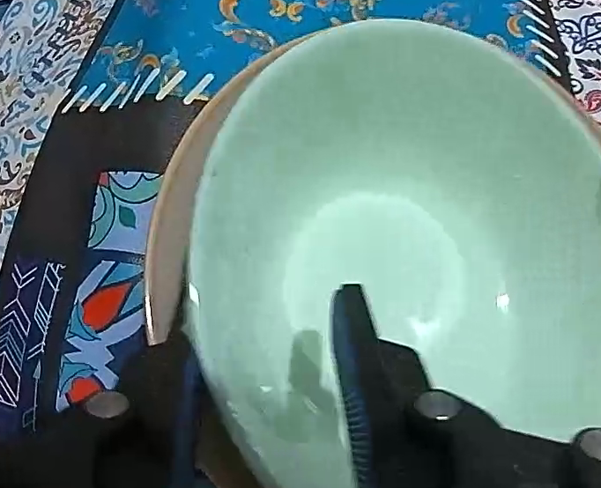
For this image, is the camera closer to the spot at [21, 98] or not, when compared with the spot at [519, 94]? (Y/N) N.
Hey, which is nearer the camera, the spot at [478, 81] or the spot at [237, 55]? The spot at [478, 81].
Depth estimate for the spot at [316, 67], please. 0.130 m.
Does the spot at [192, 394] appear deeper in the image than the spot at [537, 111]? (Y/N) N.
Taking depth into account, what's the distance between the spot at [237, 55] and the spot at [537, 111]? 0.110 m.
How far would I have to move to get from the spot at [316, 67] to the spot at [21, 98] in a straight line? 0.170 m.
